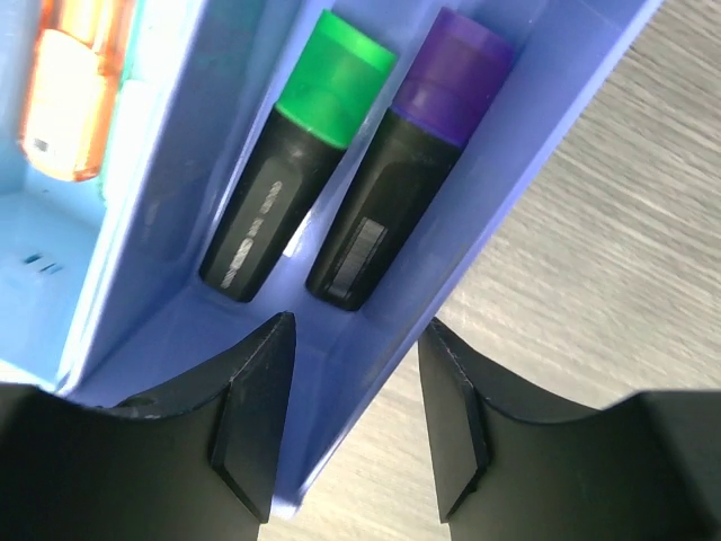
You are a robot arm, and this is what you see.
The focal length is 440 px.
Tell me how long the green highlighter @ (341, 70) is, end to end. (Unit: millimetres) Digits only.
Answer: 97
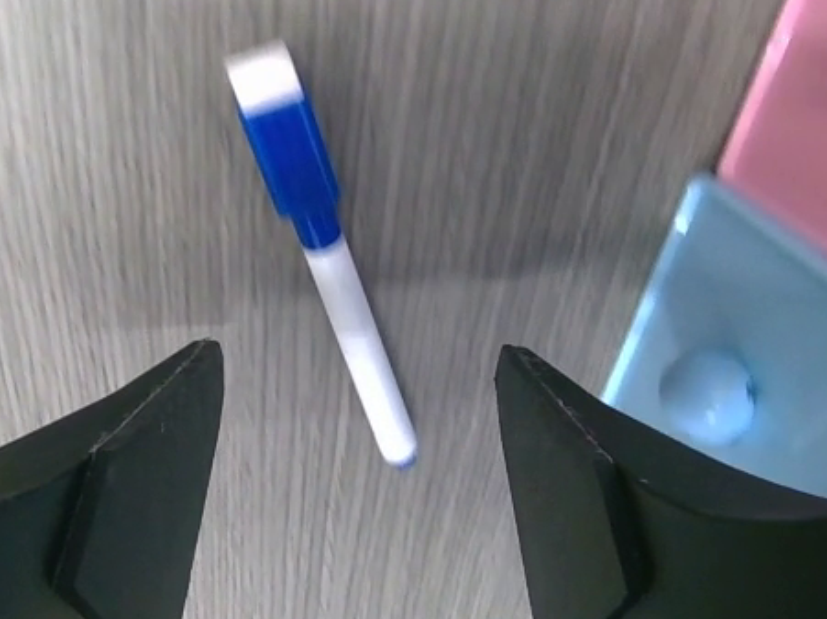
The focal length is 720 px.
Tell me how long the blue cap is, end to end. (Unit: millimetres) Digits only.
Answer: 40
